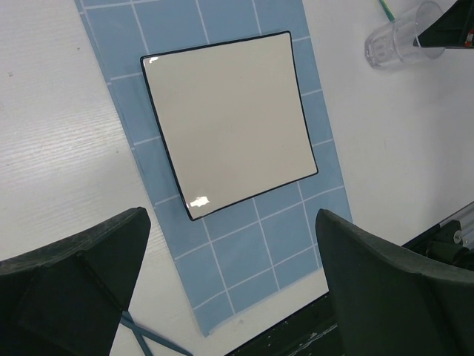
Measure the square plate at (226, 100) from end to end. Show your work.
Real span ≈ 21.3 cm
Opposite edges: (215, 44), (245, 198)
Apparent span = √((245 − 215)² + (198 − 44)²) = 157 px
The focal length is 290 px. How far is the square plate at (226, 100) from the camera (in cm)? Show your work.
Depth = focal length × real span ÷ apparent span = 290 × 21.3 ÷ 157 = 39.3 cm
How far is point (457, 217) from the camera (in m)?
0.644
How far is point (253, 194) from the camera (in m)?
0.425
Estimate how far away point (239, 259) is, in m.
0.443
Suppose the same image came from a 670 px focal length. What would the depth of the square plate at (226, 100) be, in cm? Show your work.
Depth = focal length × real span ÷ apparent span = 670 × 21.3 ÷ 157 = 90.9 cm
